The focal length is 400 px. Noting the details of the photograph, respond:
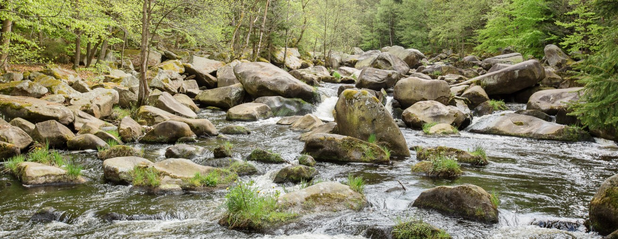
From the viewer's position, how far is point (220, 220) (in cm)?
607

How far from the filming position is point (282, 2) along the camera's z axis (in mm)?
33125

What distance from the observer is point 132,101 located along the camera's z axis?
1725cm

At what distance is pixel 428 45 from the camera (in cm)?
5488

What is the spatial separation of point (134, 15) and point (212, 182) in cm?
1623

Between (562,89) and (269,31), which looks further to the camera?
(269,31)

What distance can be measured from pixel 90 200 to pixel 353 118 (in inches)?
270

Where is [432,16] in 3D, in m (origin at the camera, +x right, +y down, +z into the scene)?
(15.51, -12.99, 50.03)

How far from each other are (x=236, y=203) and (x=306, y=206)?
110 centimetres

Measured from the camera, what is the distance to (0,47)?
13391 millimetres

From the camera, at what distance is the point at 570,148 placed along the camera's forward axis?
40.9 ft

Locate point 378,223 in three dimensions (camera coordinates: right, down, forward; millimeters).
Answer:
(1030, 1554, 5934)

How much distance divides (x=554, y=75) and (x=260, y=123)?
15.3m

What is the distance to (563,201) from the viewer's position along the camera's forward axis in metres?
7.07

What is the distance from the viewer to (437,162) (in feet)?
29.2

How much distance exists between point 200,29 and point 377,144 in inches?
358

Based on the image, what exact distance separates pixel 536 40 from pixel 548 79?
13696 mm

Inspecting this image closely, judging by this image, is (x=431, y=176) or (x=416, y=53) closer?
(x=431, y=176)

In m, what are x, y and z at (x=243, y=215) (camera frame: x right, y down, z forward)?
(-0.97, 1.43, 5.89)

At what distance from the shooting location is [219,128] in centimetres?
1521

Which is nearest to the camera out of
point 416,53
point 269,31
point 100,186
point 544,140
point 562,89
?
point 100,186

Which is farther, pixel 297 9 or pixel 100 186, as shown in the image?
pixel 297 9

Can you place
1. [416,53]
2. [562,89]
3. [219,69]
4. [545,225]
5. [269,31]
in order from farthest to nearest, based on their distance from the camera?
[416,53], [269,31], [219,69], [562,89], [545,225]
